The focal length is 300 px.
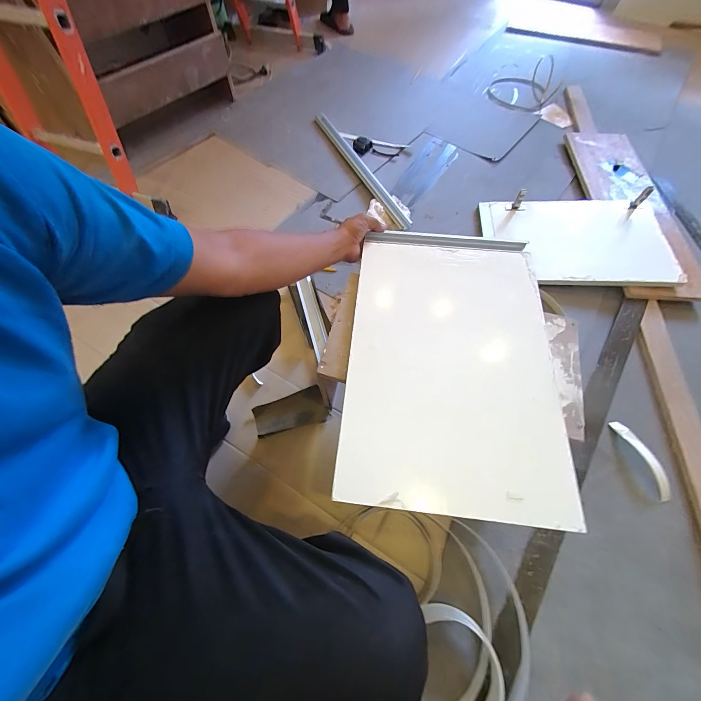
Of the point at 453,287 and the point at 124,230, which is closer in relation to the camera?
the point at 124,230

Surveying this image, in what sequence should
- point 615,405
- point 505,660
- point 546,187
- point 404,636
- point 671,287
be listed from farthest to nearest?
point 546,187 → point 671,287 → point 615,405 → point 505,660 → point 404,636

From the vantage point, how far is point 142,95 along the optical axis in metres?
1.123

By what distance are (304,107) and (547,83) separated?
109.2cm

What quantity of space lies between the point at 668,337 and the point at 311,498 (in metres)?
1.048

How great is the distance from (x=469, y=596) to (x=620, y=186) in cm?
136.4

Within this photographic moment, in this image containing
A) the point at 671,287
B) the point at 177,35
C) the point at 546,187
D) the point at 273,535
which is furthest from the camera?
the point at 177,35

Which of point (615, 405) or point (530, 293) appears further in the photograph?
point (615, 405)

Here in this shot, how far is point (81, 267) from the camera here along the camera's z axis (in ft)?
0.758

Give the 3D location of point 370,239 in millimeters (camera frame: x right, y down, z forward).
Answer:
(44, -242, 650)

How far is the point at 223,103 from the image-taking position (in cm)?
124.0

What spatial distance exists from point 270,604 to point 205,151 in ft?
4.915

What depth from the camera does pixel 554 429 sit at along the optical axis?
0.468m

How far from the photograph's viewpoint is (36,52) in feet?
2.848

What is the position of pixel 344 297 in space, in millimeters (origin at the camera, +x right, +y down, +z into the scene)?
(-12, -107, 601)

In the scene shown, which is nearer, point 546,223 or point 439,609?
point 439,609

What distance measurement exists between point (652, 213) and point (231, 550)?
139.6 cm

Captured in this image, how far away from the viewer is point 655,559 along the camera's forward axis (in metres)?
0.598

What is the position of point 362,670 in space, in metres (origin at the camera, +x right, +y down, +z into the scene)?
(0.011, 0.312, 0.289)

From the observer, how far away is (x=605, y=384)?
2.474 ft

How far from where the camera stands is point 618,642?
21.48 inches

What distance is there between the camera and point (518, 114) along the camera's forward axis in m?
1.293

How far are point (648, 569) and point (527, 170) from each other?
1.224m
